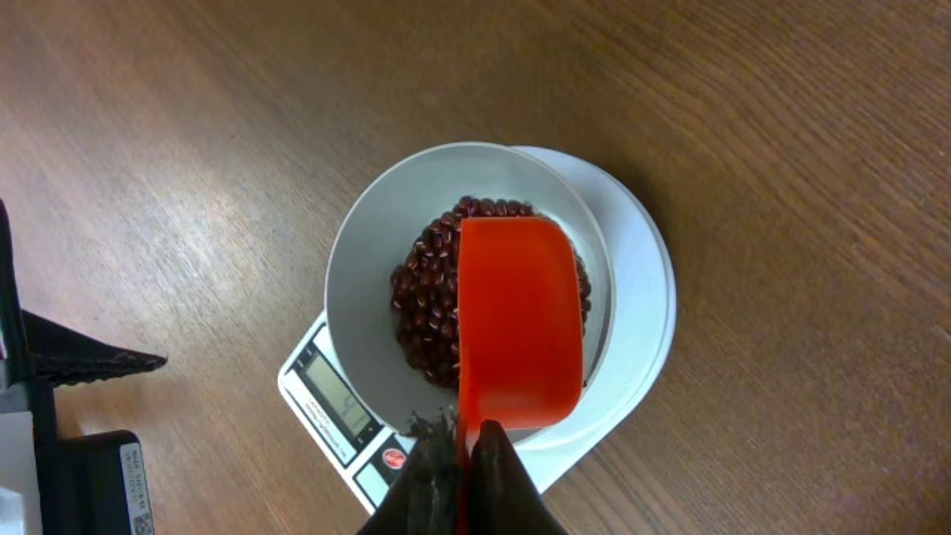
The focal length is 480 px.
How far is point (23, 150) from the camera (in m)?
0.43
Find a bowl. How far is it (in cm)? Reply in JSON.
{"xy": [480, 170], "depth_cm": 20.9}
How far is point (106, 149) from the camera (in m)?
0.39
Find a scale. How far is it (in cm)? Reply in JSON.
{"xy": [364, 451], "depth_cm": 27.4}
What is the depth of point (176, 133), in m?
0.37
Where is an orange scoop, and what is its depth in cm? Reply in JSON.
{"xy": [520, 306], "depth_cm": 10.8}
